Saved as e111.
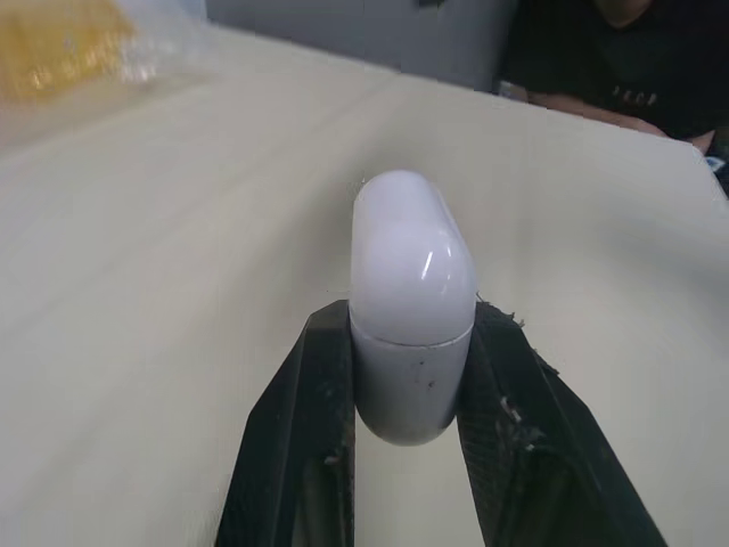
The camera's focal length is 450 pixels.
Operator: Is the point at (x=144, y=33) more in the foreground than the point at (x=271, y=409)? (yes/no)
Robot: No
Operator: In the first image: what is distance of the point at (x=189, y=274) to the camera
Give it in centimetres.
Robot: About 25.7 cm
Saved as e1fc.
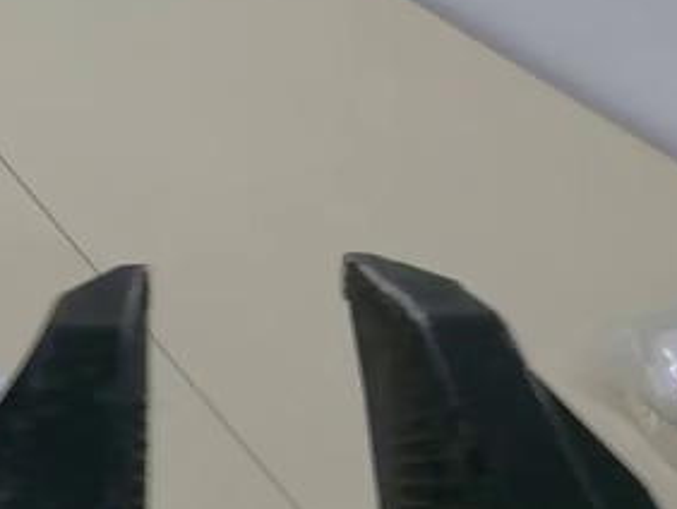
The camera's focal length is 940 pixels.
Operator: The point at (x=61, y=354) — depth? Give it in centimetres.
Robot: About 7.4 cm
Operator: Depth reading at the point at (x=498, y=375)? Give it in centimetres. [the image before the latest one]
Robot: About 6.4 cm
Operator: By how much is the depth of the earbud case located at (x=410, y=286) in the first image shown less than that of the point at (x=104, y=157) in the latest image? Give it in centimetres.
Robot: 40.5 cm
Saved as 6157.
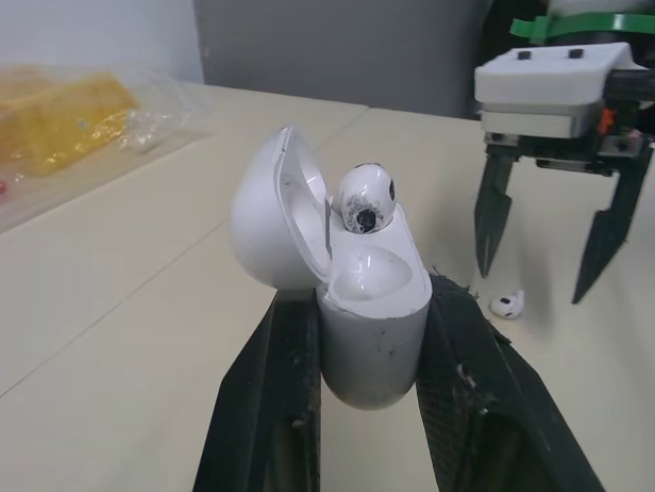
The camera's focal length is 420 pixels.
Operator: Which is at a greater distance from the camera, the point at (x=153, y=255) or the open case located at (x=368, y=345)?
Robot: The point at (x=153, y=255)
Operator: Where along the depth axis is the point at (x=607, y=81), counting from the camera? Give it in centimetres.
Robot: About 15.1 cm
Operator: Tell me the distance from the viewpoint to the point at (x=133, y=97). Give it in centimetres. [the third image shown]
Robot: About 49.4 cm
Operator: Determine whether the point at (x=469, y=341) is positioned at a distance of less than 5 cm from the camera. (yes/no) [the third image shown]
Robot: No
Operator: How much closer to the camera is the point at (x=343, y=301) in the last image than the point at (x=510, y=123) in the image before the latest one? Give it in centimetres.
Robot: 54.7 cm
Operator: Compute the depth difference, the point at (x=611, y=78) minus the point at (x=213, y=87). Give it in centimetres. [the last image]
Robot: About -59.7 cm
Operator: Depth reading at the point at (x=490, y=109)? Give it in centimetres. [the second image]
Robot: About 62.4 cm
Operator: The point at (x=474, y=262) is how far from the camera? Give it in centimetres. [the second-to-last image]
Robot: About 48.8 cm
